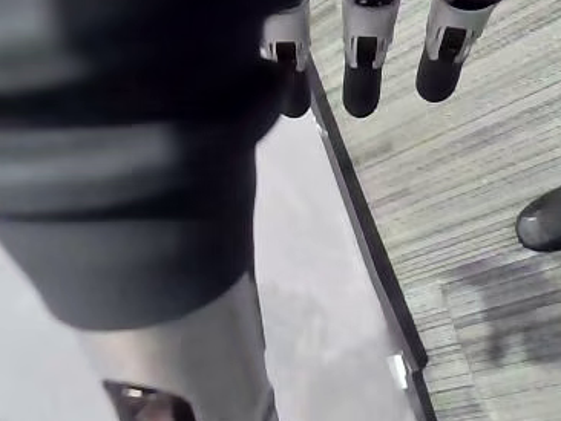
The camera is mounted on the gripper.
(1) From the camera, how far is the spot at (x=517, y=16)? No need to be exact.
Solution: Roughly 57cm.
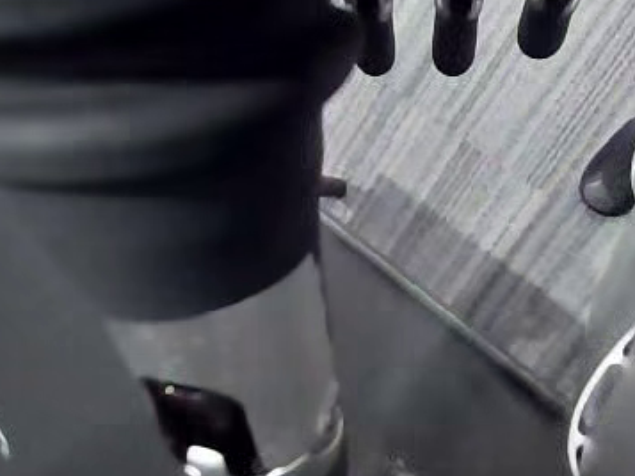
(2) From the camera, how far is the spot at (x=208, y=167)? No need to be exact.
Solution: Roughly 6cm.
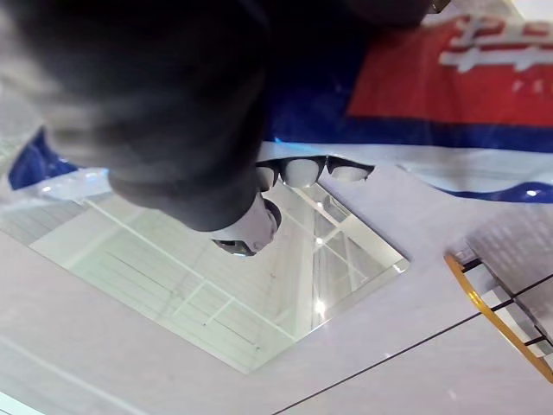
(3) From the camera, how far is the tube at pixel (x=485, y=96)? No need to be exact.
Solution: Roughly 6cm.
